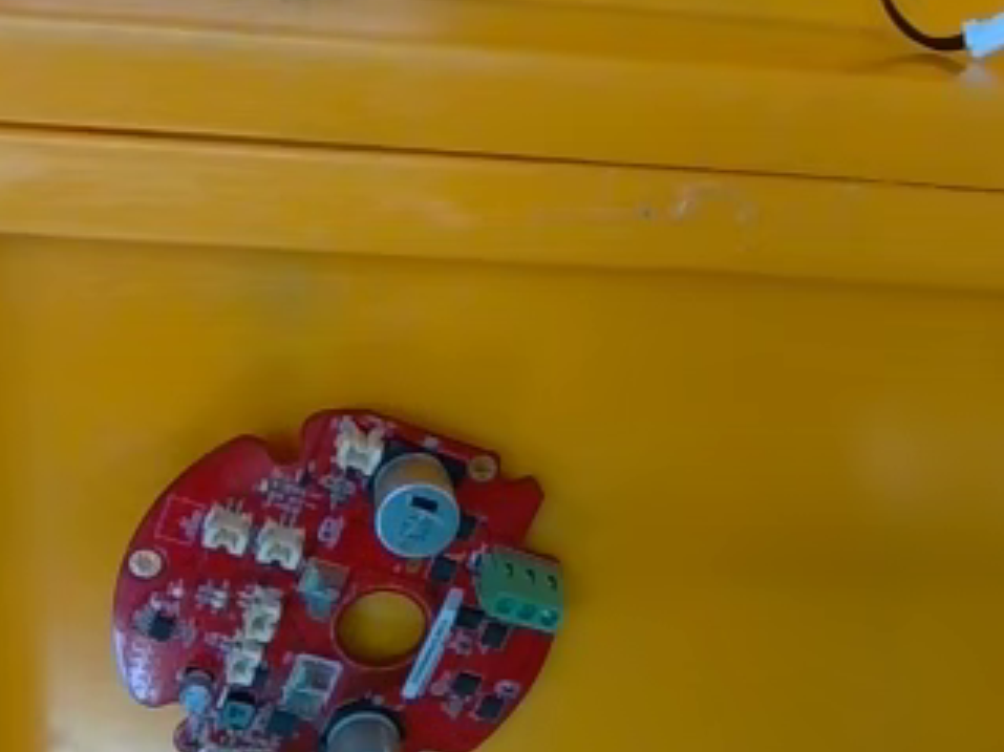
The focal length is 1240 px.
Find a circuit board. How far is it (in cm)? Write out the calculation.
Pixel: (240, 586)
Edge pixels: (117, 659), (521, 550)
Apparent size = sqrt((521 - 117)^2 + (659 - 550)^2) = 418 px
Physical size: about 8.6 cm
Depth = focal length * physical size / apparent size = 1240 * 8.6 / 418 = 25.5 cm
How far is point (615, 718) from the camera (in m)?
0.284
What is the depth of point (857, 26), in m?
0.239
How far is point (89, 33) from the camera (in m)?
0.169
